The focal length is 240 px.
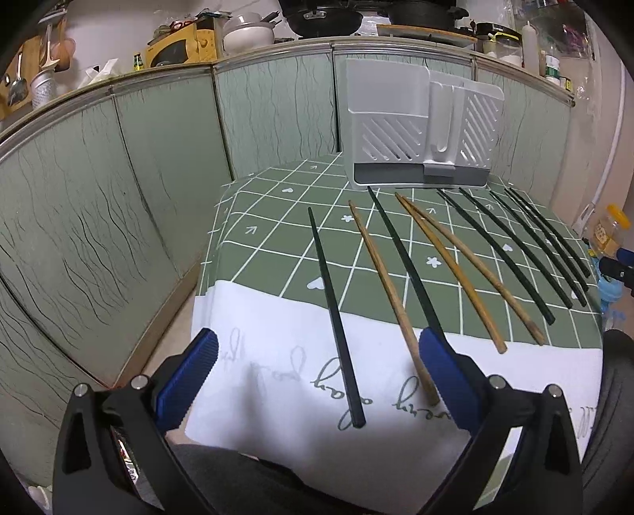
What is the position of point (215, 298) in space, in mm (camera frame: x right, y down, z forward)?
(-90, 30, 200)

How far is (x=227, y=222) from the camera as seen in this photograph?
0.283m

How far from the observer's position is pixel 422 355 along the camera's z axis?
0.341 ft

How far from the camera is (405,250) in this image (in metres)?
0.226

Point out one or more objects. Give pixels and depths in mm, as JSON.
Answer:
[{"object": "white slotted holder", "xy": [415, 131], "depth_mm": 270}]

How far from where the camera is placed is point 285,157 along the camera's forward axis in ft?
2.774

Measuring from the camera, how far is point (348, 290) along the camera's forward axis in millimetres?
196

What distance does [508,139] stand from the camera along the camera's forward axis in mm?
542

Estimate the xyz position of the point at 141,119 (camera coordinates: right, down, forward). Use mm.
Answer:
(-485, -399, 447)

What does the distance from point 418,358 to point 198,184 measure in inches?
34.04

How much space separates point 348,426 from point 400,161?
31.3 cm

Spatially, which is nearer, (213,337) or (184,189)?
(213,337)

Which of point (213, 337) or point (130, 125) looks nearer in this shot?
point (213, 337)

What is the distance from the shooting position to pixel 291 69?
0.609 metres

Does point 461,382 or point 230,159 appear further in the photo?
point 230,159

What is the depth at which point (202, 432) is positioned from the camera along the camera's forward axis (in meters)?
0.120

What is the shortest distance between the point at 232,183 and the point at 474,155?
0.397 m

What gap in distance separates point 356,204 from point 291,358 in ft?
0.685
